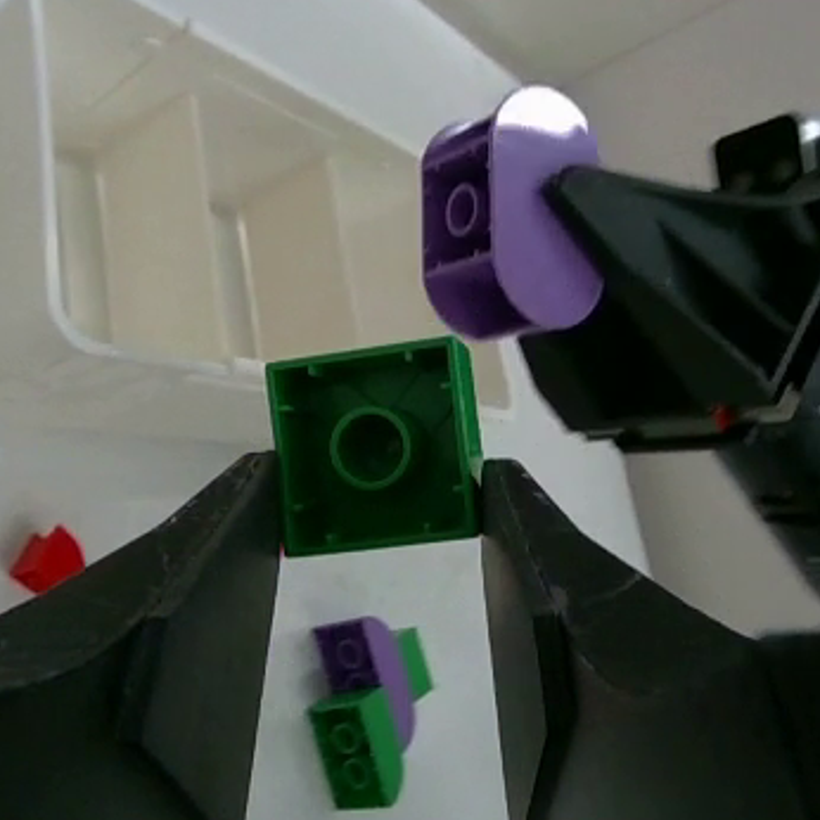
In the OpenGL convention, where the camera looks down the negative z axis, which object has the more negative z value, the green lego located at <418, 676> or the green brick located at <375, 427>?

the green lego

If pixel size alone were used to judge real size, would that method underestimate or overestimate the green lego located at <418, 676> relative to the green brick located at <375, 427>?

underestimate

